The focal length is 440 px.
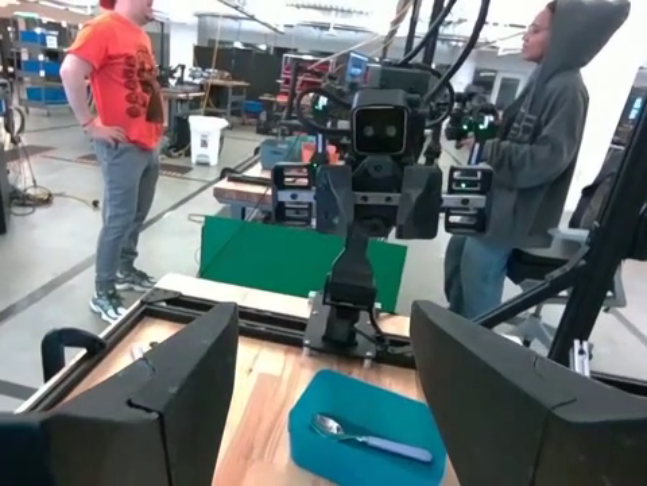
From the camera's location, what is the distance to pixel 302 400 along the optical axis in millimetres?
582

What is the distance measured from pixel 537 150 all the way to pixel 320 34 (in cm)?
409.1

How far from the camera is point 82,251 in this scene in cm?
301.7

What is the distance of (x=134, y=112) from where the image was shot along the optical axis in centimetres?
197.2

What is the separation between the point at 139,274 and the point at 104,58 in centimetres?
133.1

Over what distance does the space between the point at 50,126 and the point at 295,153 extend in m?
5.533

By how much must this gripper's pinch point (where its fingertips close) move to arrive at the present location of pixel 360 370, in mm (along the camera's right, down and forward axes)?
(60, 196, 634)

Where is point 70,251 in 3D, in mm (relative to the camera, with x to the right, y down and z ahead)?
(-1820, 63, 2989)

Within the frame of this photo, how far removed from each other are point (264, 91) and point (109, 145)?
3577 millimetres

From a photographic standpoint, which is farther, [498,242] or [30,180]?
[30,180]

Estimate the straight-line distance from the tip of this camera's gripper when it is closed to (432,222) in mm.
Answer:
268

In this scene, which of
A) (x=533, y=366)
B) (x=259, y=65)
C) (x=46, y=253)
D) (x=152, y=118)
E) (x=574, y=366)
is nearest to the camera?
(x=533, y=366)

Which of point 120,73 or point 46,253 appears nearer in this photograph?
point 120,73

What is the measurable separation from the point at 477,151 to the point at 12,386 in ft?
6.816

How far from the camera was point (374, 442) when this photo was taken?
587 mm

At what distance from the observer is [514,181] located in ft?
5.177

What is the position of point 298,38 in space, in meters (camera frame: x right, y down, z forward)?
(-0.298, -2.352, 5.023)

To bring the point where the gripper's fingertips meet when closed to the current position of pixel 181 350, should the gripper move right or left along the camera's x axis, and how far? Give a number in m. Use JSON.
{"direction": "left", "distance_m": 0.026}

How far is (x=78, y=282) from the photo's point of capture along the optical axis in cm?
259.9

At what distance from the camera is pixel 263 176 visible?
6.857ft

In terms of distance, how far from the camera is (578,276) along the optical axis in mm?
688

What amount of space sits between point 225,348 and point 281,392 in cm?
61.9

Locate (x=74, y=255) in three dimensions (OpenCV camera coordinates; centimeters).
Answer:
(-176.6, 9.1, 295.1)

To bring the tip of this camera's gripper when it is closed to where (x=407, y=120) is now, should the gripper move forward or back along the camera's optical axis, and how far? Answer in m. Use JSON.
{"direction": "forward", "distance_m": 0.254}

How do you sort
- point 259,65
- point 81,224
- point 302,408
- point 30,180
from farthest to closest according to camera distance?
point 259,65 → point 30,180 → point 81,224 → point 302,408

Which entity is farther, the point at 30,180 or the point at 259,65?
the point at 259,65

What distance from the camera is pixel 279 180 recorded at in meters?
0.388
